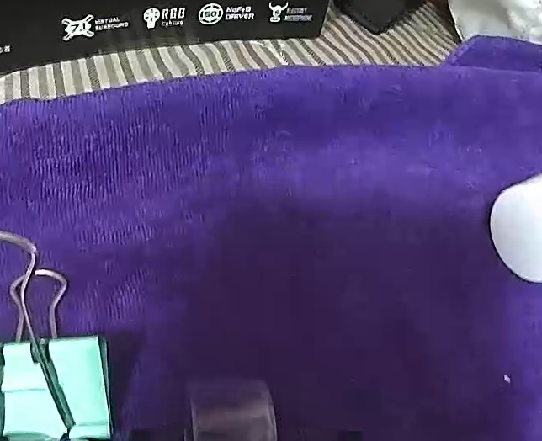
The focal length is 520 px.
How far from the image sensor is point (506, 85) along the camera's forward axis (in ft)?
0.703

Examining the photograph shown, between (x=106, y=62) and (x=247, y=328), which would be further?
(x=106, y=62)

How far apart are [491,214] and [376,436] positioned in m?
0.098

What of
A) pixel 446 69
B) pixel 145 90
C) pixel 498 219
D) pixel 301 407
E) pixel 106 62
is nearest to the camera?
pixel 301 407

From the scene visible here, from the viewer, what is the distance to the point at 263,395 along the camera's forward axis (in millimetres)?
111

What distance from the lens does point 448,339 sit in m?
0.156

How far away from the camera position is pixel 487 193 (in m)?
0.203

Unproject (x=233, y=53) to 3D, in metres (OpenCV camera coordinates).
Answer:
(-0.018, -0.084, 0.249)

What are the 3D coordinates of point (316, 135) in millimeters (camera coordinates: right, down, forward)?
(16, -31, 188)

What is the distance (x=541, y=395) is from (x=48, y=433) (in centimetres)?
15.1

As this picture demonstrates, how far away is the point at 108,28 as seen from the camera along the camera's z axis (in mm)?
223

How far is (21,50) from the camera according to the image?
21.1 centimetres

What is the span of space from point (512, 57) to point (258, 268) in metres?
0.173

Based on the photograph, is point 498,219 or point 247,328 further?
point 498,219

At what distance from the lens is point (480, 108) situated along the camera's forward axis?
0.211 meters

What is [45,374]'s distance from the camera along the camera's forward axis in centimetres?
10.9

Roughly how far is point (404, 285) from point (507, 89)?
11.5 centimetres

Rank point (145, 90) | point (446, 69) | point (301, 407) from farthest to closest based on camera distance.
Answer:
point (446, 69)
point (145, 90)
point (301, 407)

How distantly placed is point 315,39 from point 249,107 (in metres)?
0.126

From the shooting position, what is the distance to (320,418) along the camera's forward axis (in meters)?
0.132

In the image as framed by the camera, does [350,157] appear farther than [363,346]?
Yes

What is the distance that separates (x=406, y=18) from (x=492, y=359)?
0.801ft

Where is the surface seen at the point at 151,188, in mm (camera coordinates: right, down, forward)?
(-39, -11, 167)
